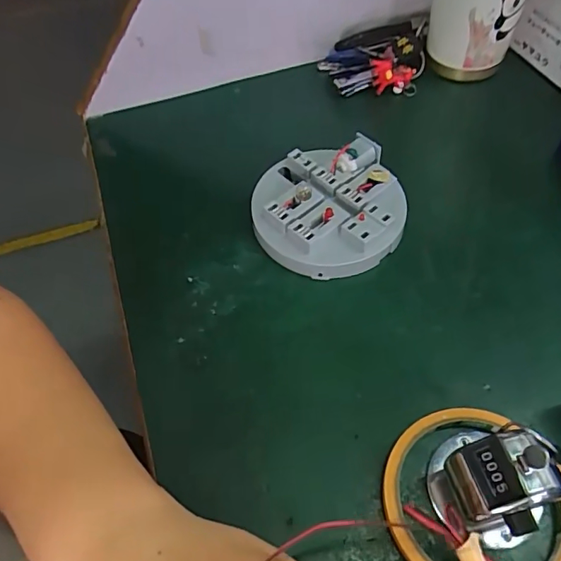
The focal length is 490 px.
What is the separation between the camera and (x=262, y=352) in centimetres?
28.7

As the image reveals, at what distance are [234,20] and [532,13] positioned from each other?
0.329 metres

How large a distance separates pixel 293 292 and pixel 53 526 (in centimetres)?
17.7

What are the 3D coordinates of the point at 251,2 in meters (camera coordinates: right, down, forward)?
(-0.029, -0.285, 0.515)

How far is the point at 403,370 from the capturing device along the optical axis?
274mm

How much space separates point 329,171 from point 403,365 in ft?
0.474

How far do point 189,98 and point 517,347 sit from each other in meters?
0.331

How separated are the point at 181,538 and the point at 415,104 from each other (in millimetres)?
382

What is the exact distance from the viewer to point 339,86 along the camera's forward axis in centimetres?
41.4

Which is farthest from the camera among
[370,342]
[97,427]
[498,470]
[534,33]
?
[534,33]

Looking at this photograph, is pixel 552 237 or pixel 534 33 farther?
pixel 534 33

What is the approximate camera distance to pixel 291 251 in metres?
0.314

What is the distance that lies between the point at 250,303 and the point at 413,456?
131 millimetres

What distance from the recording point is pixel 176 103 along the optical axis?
43.3 cm

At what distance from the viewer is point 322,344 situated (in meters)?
0.283

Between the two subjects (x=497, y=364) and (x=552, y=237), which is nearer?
(x=497, y=364)

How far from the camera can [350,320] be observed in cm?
29.2

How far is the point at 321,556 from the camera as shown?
0.741 ft

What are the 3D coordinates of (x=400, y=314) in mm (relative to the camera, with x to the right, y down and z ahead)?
(73, 21, 292)

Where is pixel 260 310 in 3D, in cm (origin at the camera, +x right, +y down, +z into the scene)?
(-1.2, 1.9, 30.3)

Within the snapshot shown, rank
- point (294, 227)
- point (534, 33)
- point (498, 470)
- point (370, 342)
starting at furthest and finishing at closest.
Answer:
1. point (534, 33)
2. point (294, 227)
3. point (370, 342)
4. point (498, 470)

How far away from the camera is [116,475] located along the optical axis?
0.220 meters

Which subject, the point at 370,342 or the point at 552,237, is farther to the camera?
the point at 552,237
